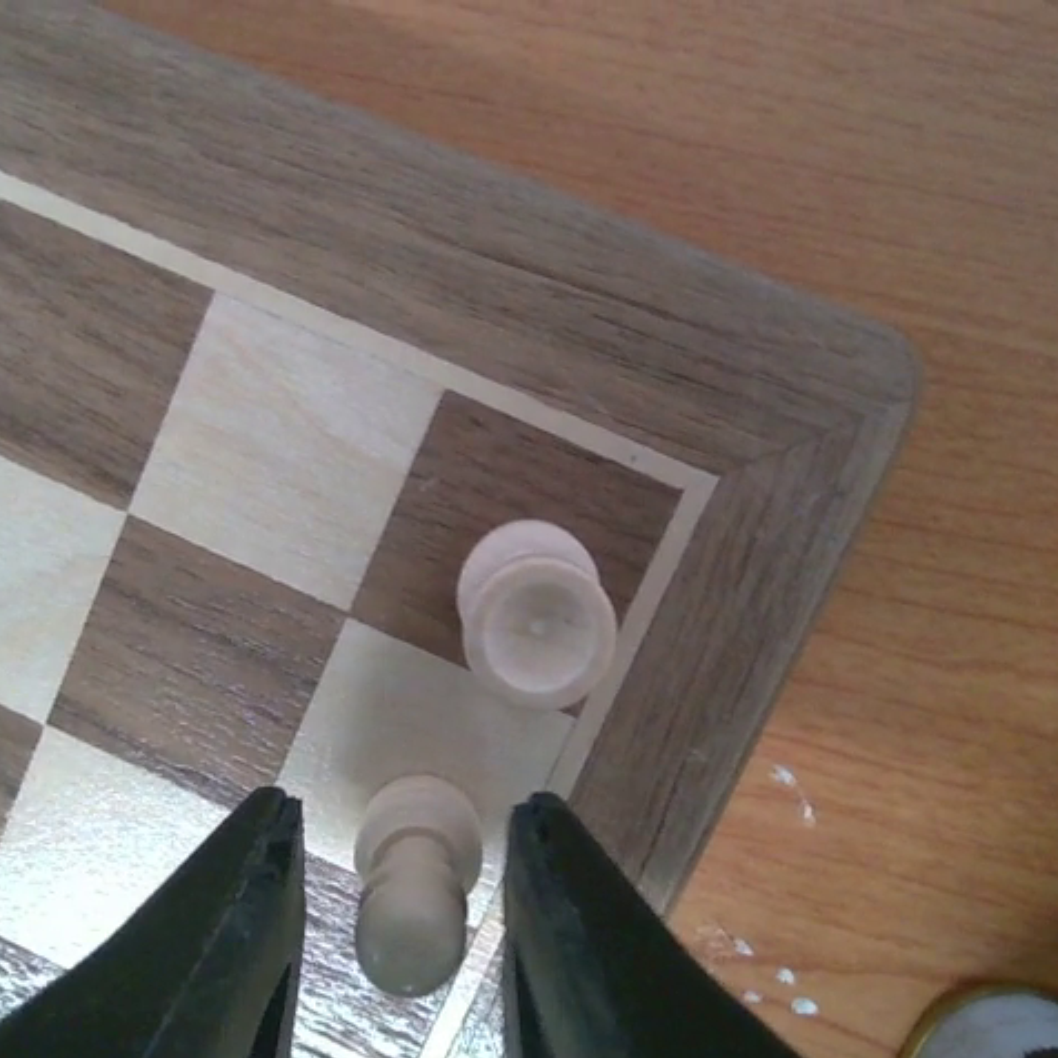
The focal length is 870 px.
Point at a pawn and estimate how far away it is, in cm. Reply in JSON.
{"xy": [532, 605], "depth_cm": 7.5}
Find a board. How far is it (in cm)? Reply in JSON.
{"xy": [87, 510], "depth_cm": 11.0}
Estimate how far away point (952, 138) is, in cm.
11.9
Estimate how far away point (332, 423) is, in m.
0.106
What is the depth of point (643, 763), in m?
0.105
